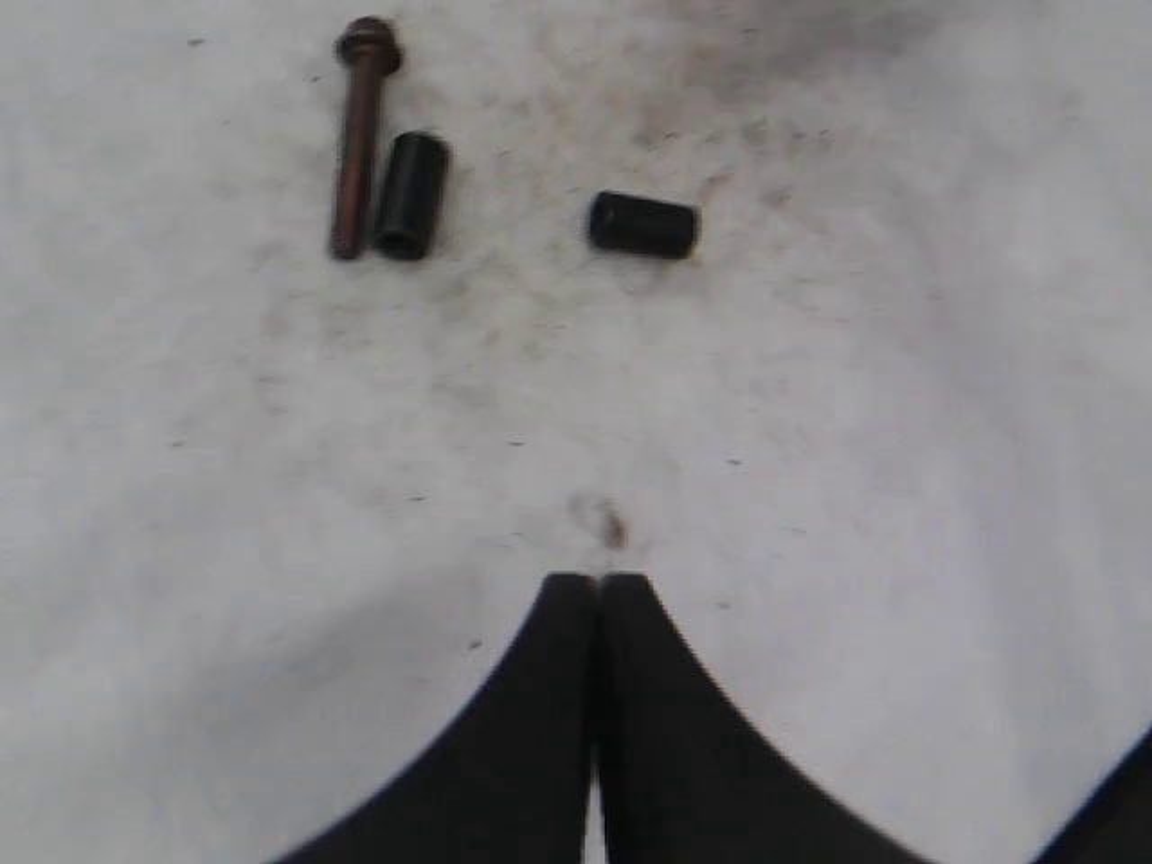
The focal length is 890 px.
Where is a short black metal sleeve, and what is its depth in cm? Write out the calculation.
Position in the image: (405, 215)
Edges: (382, 190), (440, 202)
Span in the image = √((440 − 382)² + (202 − 190)²) = 59 px
Physical span ≈ 1.7 cm
Distance from the camera = focal length × physical span ÷ span in the image = 890 × 1.7 ÷ 59 = 25.6 cm
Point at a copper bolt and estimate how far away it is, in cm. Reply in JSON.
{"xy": [369, 53], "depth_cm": 27.6}
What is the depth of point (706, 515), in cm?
28.2
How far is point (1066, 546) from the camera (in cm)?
33.6
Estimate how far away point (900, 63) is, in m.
0.39
